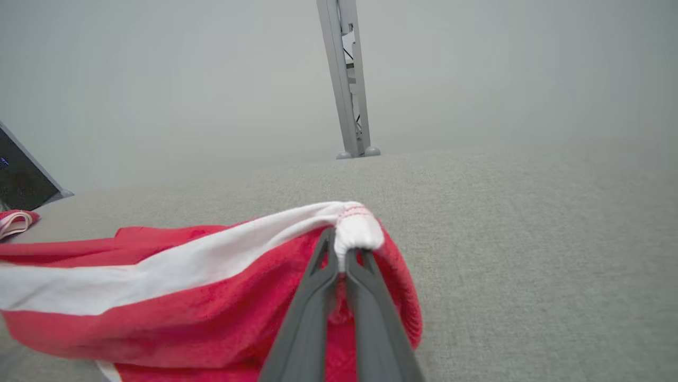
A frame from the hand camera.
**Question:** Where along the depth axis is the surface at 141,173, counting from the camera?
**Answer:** Roughly 30.4 inches.

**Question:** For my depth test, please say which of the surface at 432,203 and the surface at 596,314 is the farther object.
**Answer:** The surface at 432,203.

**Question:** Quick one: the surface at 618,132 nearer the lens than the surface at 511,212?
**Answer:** No.

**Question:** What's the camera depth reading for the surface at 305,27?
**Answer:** Roughly 19.9 inches.

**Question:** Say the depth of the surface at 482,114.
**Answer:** Roughly 22.7 inches.

